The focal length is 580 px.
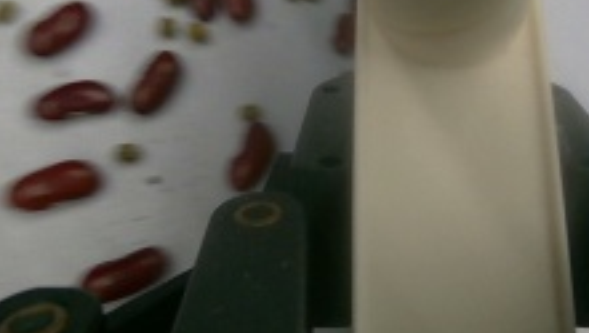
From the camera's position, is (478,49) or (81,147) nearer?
(478,49)

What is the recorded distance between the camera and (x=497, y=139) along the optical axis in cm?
7.9

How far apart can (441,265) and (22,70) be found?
10.0cm

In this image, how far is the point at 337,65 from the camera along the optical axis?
14.7 centimetres

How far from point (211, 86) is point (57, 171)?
1.44 inches

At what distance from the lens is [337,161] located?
0.085 m

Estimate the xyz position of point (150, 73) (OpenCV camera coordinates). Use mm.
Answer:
(-31, -21, 133)

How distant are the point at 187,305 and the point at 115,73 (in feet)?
0.280

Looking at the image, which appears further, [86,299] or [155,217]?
[155,217]

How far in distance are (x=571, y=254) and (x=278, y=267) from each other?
0.130ft

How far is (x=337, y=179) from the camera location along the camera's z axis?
0.082m

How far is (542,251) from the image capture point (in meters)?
0.071

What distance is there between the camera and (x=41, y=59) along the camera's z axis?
0.431 ft

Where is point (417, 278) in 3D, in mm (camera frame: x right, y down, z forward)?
(15, 14, 72)

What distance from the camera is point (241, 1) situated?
0.469 ft

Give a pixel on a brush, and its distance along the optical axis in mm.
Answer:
[451,118], 82 mm

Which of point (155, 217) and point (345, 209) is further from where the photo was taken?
point (155, 217)

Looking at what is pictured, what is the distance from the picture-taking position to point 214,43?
0.464 ft
